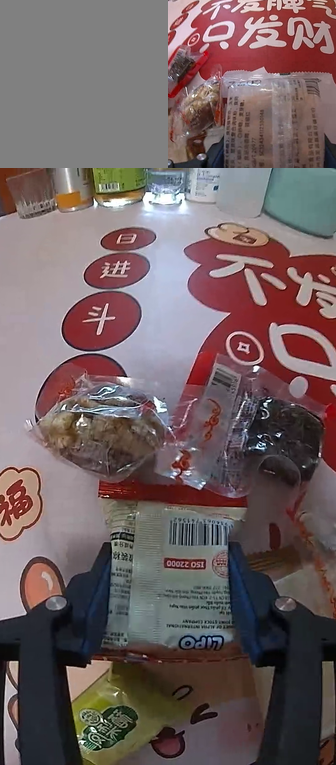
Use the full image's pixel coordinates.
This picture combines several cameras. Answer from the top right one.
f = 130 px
closest between the point at (x=191, y=18) and the point at (x=308, y=35): point at (x=308, y=35)
farther target (the point at (x=282, y=158), the point at (x=196, y=55)): point at (x=196, y=55)
the point at (x=217, y=96) camera range (inches): 4.4
